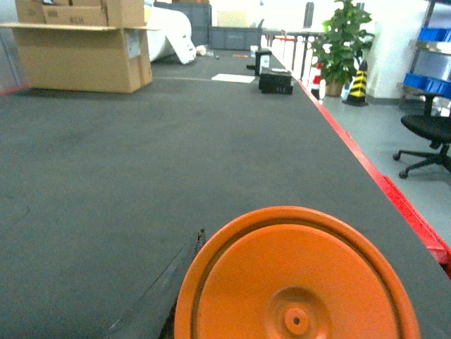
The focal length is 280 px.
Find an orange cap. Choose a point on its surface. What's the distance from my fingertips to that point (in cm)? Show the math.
Where the fingertips would meet: pixel (255, 240), depth ~ 10.1 cm
Orange cap: pixel (296, 283), depth ~ 6.5 cm
Forward = object depth - fingertip depth = 6.5 - 10.1 = -3.6 cm
Right of the fingertips ~ 0.6 cm
Down from the fingertips ~ 0.2 cm
Distance = sqrt(forward**2 + right**2 + down**2) = sqrt((-3.6)**2 + 0.6**2 + 0.2**2) = 3.7 cm
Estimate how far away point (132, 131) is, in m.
0.825
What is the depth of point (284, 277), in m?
0.065
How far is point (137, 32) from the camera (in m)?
1.203
